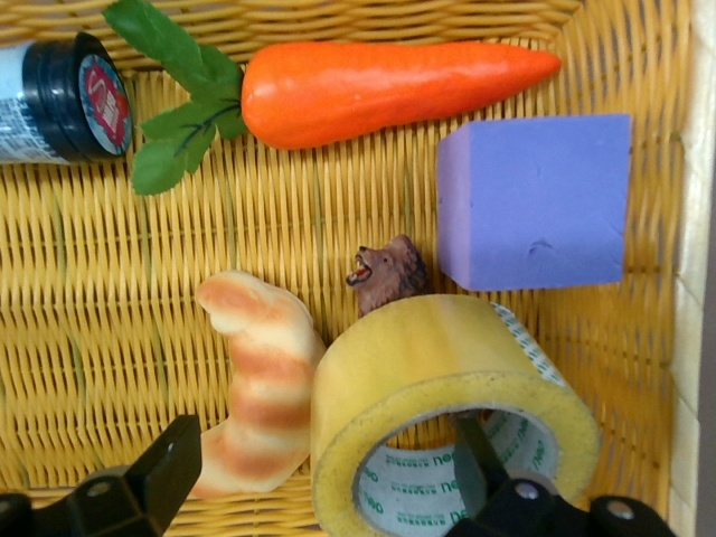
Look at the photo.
What's the left-right, up-down, front-back correction to get the jaws on the carrot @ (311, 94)? Report lengths in metres.
=> left: 0.009 m, up: 0.130 m, forward: 0.030 m
How far past the fingertips, in the pointing direction, is the striped croissant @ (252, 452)? Report lengths in metres.
=> 0.032 m
For alignment with the striped croissant, is a rightward move of the end effector required?
=> no
The tape is to the right of the end effector, true?
=> yes
how much do we shift the wrist sideways to center the fingers on the yellow basket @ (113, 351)
Report lengths in metres.
=> left: 0.120 m
Does the hand have to go higher or lower in its camera image to point at the small can?
=> up
How far does the small can sit to either side of the jaws? Report lengths in metres.
=> left: 0.105 m
